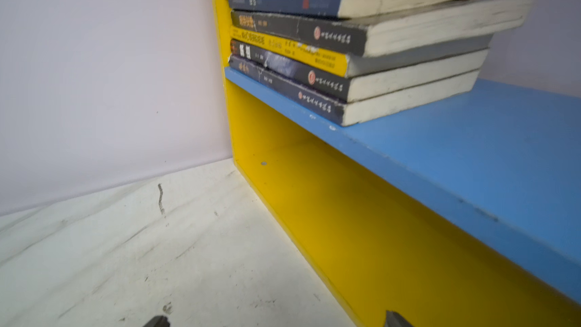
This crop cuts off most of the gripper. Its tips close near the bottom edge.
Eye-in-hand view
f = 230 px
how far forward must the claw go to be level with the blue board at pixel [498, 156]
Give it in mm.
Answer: 53 mm
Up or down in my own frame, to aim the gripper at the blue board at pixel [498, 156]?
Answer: up
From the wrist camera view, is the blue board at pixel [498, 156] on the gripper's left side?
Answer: no
